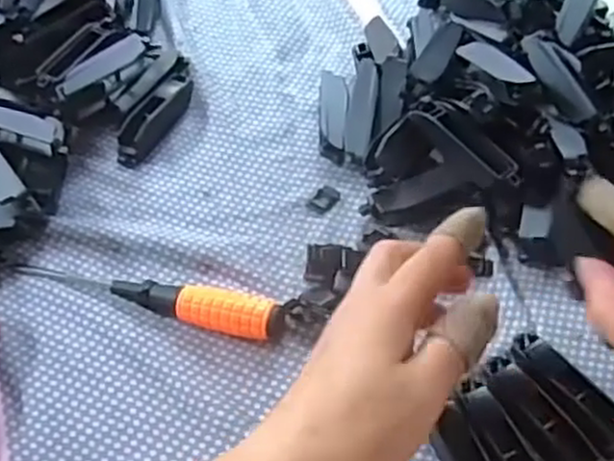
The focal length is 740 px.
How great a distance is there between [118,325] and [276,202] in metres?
0.117

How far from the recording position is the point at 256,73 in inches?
20.70

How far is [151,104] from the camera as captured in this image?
19.24 inches

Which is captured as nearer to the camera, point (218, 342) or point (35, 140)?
point (218, 342)

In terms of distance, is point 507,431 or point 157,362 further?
point 157,362

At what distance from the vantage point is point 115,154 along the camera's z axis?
1.598 ft

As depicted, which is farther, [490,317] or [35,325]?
[35,325]

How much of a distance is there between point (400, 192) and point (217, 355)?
0.137 m

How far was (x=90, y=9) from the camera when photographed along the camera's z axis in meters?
0.556

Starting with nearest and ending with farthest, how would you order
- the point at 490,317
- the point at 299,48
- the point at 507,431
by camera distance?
the point at 490,317
the point at 507,431
the point at 299,48

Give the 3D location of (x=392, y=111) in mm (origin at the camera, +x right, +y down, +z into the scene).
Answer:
(52, -73, 455)

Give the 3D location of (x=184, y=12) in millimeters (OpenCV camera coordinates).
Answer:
(-92, -164, 572)

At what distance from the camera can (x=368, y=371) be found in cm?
25.6

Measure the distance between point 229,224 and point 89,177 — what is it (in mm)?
98

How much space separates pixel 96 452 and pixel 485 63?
302 mm

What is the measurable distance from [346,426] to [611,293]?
115mm

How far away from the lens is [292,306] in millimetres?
403

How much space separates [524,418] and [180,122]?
294mm

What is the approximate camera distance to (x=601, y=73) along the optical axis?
1.471 ft

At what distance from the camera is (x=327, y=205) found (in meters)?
0.447

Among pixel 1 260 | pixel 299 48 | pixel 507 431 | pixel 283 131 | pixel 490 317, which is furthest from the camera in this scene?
pixel 299 48

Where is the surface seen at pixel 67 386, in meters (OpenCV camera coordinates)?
(-0.122, 0.080, 0.388)

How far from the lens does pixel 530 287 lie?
0.399 meters
